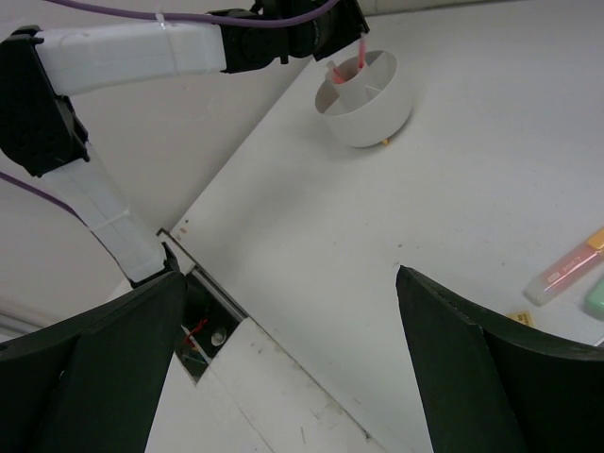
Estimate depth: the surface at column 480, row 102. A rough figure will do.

about 22 in

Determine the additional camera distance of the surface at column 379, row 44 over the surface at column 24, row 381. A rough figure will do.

about 29 in

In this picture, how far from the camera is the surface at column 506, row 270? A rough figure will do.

about 16 in

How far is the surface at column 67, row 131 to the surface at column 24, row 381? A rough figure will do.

about 15 in

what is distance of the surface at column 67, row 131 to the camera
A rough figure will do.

about 15 in

